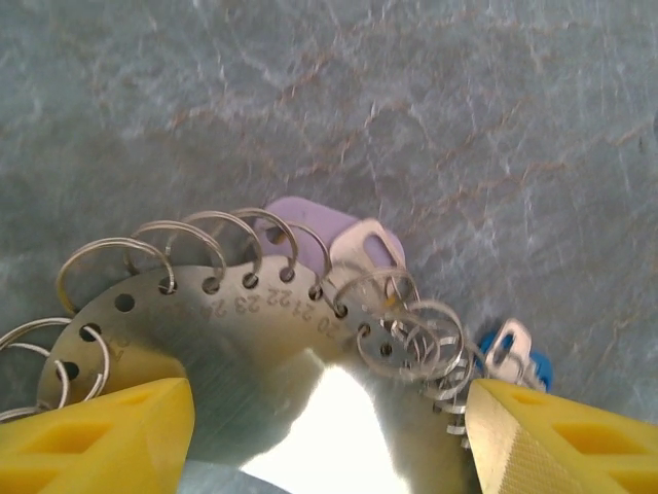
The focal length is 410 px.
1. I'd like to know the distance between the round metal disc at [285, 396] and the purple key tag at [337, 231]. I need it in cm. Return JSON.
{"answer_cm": 4.8}
